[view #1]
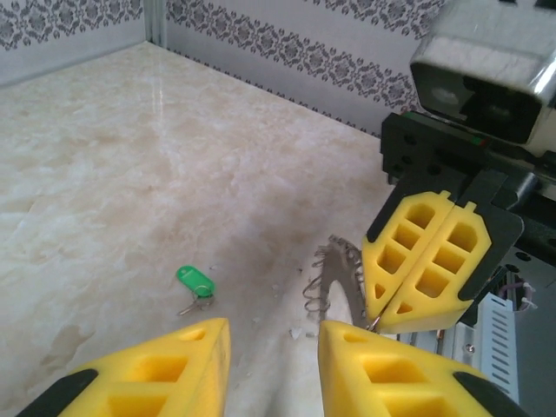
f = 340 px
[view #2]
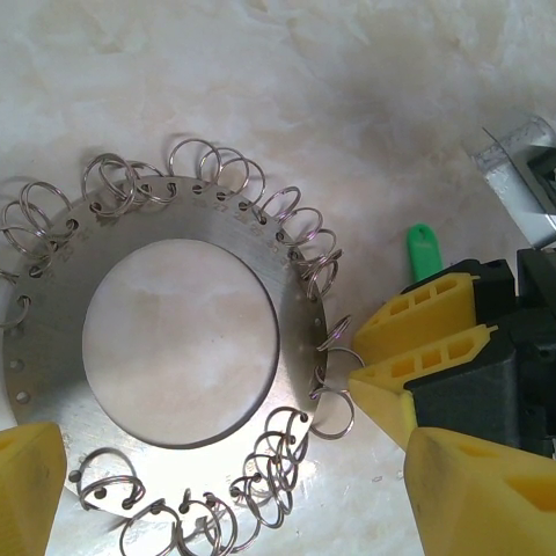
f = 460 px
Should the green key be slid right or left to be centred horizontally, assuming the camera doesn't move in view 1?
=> Right
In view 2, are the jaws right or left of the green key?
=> Left
